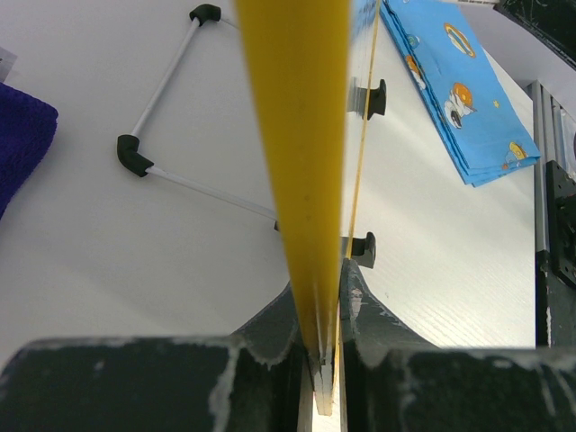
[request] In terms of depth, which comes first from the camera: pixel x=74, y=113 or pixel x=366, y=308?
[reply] pixel x=366, y=308
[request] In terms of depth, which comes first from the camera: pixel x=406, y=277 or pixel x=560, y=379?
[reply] pixel x=560, y=379
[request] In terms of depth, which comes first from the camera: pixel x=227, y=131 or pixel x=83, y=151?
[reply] pixel x=83, y=151
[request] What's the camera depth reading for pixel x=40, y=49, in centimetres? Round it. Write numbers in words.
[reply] twenty-three centimetres
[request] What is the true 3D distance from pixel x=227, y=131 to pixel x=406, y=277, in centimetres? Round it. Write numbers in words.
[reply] eighteen centimetres
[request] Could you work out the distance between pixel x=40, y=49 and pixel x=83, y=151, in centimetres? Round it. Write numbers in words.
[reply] seven centimetres
